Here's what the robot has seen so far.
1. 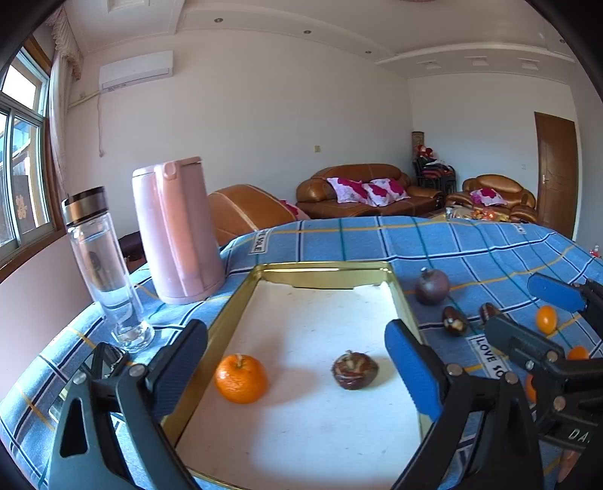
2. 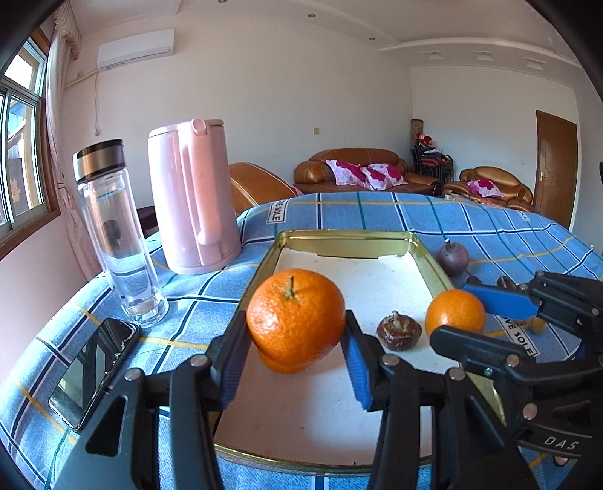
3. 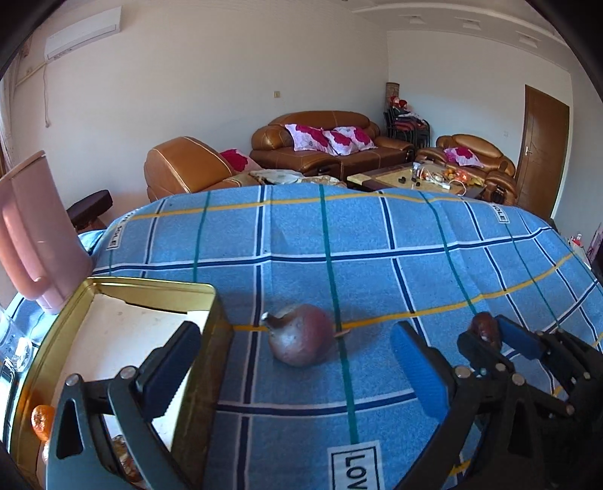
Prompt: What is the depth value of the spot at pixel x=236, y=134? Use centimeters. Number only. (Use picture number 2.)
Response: 216.4

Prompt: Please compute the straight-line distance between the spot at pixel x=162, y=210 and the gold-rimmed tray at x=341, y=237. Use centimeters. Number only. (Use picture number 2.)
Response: 26.5

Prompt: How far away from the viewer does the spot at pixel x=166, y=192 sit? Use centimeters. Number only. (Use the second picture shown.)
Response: 27.7

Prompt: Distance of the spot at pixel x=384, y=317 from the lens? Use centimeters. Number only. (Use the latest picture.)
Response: 20.4

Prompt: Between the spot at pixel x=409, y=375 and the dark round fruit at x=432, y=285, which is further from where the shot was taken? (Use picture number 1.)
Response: dark round fruit at x=432, y=285

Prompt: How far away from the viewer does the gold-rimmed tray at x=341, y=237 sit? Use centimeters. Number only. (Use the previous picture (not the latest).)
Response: 32.5

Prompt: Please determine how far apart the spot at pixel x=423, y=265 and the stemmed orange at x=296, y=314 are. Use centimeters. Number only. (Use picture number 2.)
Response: 23.4

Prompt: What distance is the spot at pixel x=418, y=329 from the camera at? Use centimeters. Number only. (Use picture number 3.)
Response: 18.7

